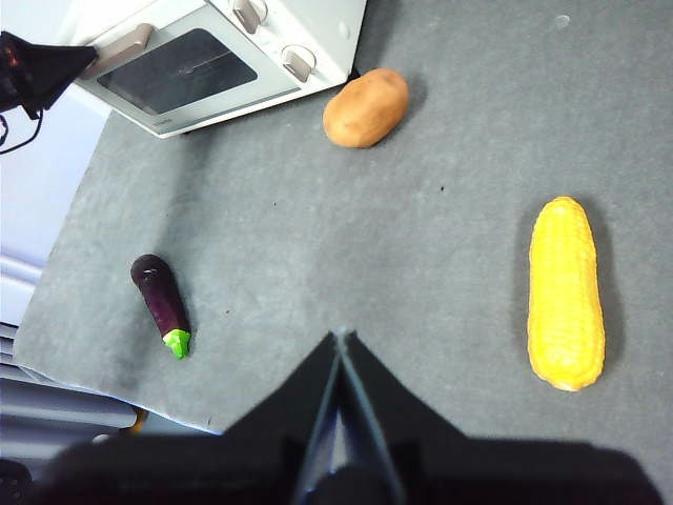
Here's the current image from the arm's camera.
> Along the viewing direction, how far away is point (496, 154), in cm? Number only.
41.4
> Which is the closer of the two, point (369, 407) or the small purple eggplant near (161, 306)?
point (369, 407)
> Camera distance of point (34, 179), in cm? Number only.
136.6
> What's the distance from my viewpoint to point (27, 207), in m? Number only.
1.372
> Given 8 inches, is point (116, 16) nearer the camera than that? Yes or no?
no
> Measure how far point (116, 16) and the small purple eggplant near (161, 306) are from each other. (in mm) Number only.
315
